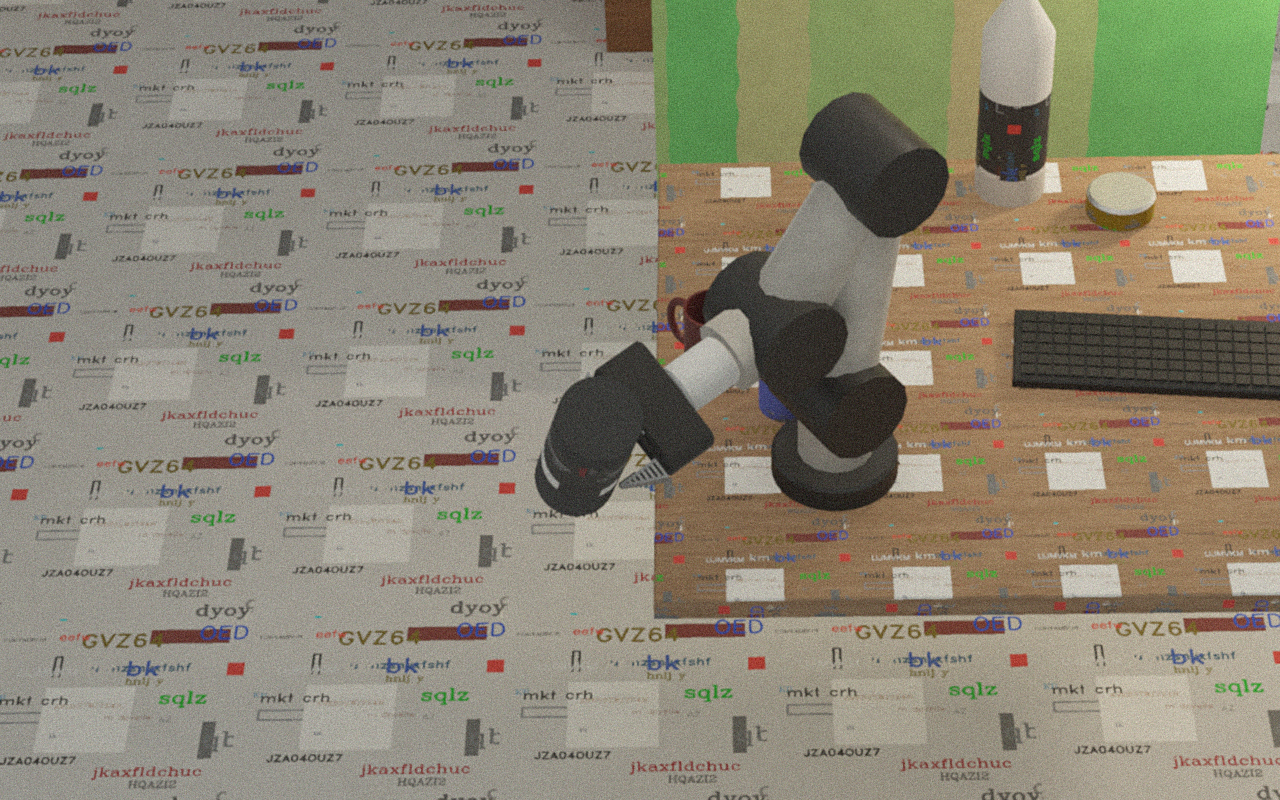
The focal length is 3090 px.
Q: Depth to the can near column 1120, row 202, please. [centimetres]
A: 380 centimeters
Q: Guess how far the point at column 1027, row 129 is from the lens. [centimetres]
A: 377 centimeters
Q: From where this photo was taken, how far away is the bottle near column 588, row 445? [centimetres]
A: 310 centimeters
